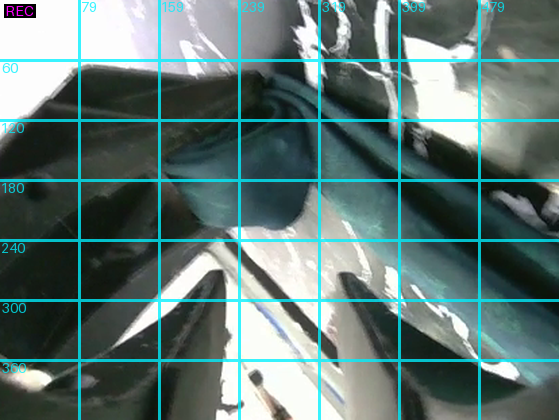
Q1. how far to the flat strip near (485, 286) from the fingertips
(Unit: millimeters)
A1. approx. 54 mm

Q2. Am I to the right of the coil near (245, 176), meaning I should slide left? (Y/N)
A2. Y

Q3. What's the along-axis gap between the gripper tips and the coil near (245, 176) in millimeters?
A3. approx. 40 mm

